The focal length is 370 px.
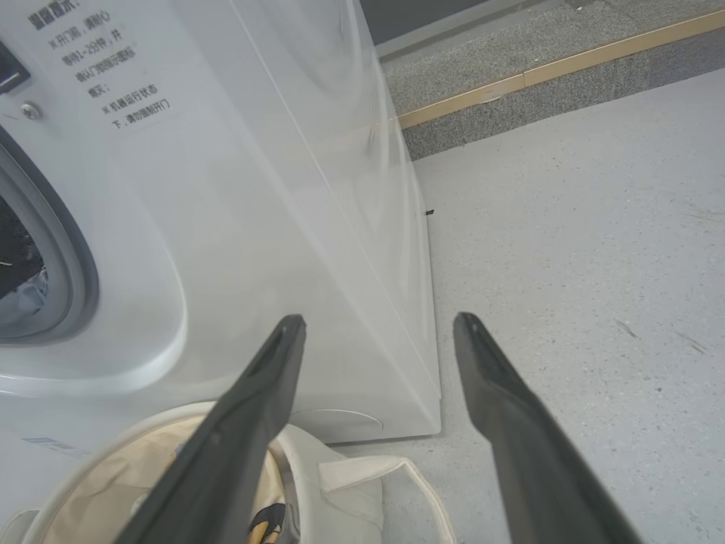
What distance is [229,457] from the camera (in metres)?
0.07

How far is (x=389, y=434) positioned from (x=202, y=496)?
0.41 meters

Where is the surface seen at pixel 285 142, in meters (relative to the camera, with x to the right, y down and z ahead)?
(-0.039, -0.066, 0.191)

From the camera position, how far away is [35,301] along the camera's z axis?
0.33 m

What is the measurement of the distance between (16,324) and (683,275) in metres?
0.75

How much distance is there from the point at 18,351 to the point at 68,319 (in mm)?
122

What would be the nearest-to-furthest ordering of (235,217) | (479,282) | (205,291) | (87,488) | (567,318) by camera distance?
(235,217) → (205,291) → (87,488) → (567,318) → (479,282)

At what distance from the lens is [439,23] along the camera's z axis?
35.86 inches

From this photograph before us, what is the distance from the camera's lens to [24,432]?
0.53 metres

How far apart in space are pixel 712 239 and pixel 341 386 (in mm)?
544

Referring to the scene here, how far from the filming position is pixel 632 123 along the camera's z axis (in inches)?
27.29

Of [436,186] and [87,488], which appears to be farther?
[436,186]

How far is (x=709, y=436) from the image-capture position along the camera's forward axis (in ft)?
1.15

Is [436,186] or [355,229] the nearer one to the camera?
[355,229]

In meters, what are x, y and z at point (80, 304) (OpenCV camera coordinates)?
(-0.223, 0.026, 0.298)

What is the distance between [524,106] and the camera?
77.7 cm

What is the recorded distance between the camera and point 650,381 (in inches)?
15.99

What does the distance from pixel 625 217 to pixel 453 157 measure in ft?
1.27

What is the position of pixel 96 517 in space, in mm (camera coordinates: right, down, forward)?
(-274, 253, 380)

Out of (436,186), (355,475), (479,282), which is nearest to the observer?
(355,475)

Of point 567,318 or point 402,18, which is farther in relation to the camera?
point 402,18

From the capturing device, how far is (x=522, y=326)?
1.680 ft
